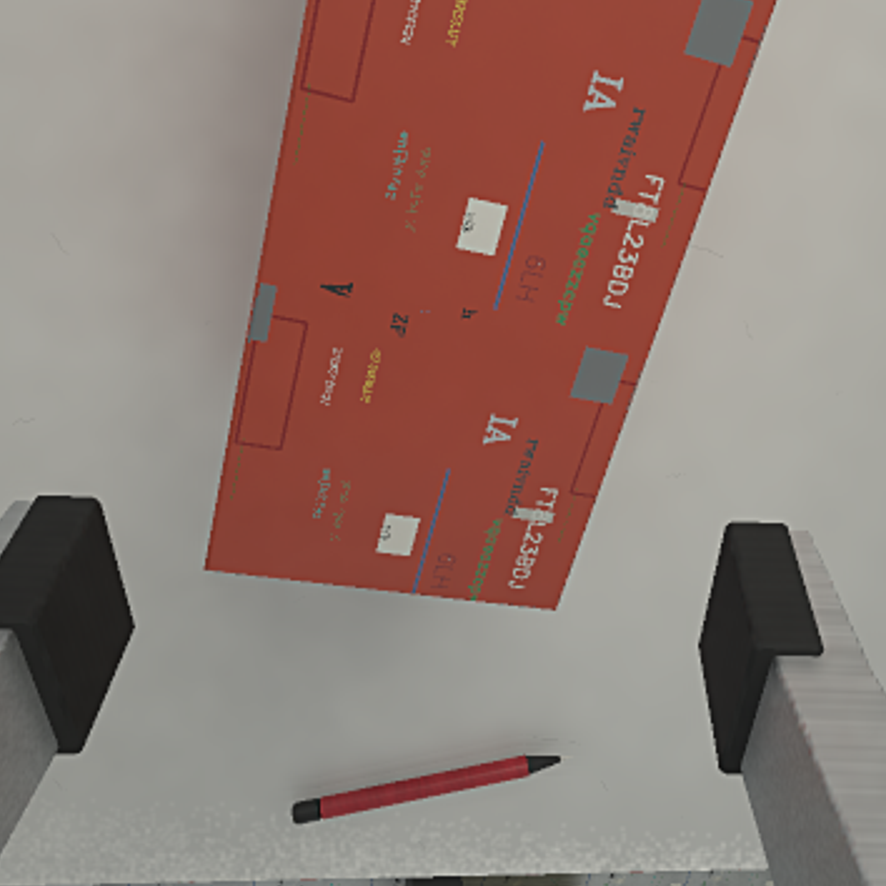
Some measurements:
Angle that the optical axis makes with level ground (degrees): 59
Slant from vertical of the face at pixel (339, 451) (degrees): 90
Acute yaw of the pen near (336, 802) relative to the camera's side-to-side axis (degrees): 8
